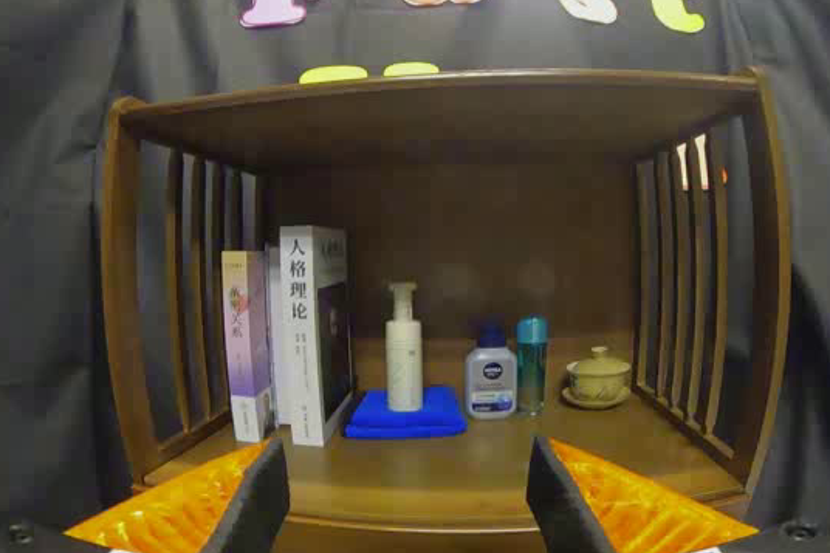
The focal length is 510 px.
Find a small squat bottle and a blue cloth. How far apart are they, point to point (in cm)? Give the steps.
Small squat bottle: pixel (491, 363), depth ≈ 57.6 cm
Blue cloth: pixel (375, 422), depth ≈ 52.8 cm
Gap in the image plane ≈ 14.8 cm
Depth gap = 57.6 - 52.8 = 4.8 cm
Distance = √(gap in the image plane² + depth gap²) = √(14.8² + 4.8²) = 15.6 cm
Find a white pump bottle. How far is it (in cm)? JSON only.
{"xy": [401, 332], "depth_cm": 59.4}
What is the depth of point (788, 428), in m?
0.858
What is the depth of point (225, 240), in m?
0.582
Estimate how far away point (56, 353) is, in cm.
76.2
